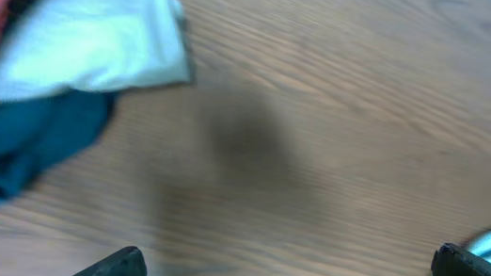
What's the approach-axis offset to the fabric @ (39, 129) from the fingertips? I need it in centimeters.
About 12 centimeters

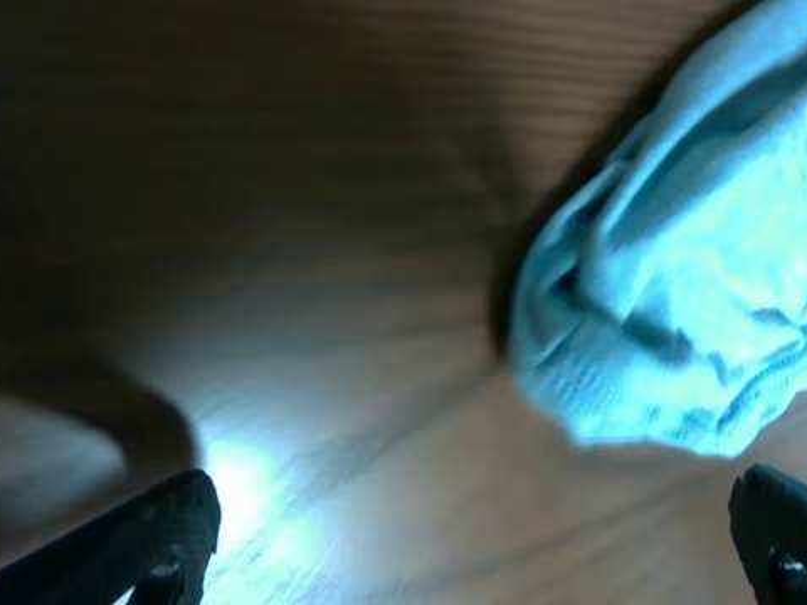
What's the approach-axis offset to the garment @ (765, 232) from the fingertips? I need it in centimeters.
About 9 centimeters

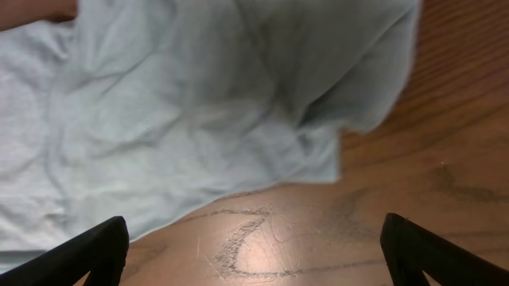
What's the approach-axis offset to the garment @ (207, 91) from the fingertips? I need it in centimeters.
About 12 centimeters

